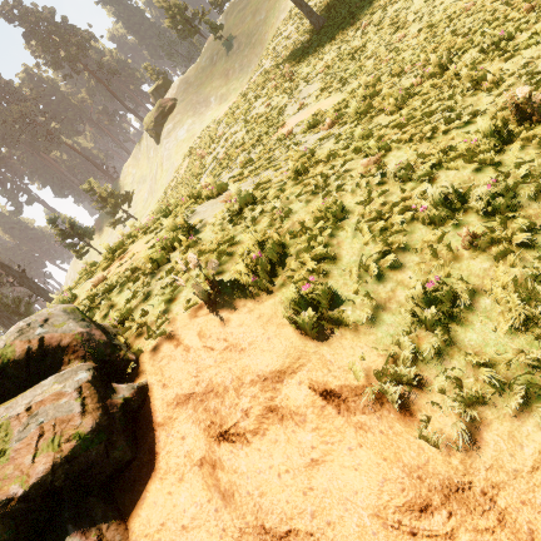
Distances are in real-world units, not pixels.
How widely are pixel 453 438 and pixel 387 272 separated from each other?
2064 mm

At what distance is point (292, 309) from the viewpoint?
5111mm

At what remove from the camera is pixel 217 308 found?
5.67 metres

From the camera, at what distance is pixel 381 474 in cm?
390

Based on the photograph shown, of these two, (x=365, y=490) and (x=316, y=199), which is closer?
(x=365, y=490)

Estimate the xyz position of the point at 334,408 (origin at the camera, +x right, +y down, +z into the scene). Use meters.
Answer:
(0.66, 1.37, 4.28)

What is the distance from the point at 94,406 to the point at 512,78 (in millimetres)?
8549

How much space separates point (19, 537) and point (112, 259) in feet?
18.3

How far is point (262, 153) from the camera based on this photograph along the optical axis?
40.8 ft

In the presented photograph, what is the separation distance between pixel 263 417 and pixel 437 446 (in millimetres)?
1699

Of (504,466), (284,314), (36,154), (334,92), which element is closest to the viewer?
(504,466)

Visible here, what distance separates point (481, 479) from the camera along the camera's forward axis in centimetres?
362

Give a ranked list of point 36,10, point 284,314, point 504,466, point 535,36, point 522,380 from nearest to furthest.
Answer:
1. point 504,466
2. point 522,380
3. point 284,314
4. point 535,36
5. point 36,10

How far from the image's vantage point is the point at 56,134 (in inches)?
2693

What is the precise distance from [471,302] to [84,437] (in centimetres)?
424

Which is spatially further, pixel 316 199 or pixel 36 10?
pixel 36 10

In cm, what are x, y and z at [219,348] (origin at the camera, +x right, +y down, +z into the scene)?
(-63, 94, 517)

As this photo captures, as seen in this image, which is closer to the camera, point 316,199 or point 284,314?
point 284,314

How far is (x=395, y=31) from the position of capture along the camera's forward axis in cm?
1487

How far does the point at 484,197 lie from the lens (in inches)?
195

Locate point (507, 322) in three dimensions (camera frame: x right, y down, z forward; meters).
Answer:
(2.40, 0.50, 4.15)

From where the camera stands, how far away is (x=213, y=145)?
2251 centimetres

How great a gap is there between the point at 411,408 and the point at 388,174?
12.7ft
